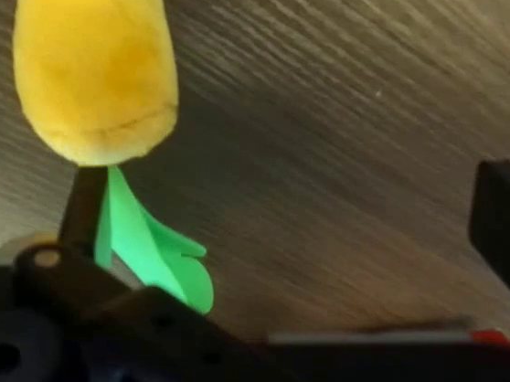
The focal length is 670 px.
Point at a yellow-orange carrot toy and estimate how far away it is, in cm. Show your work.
Pixel: (93, 31)
Edges: (13, 65), (172, 41)
Size in the image = √((172 − 13)² + (65 − 41)²) = 161 px
Real size ≈ 3.9 cm
Distance from the camera = focal length × real size ÷ size in the image = 670 × 3.9 ÷ 161 = 16.2 cm
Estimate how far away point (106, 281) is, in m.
0.11
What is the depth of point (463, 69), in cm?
20.0
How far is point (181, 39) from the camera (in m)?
0.19
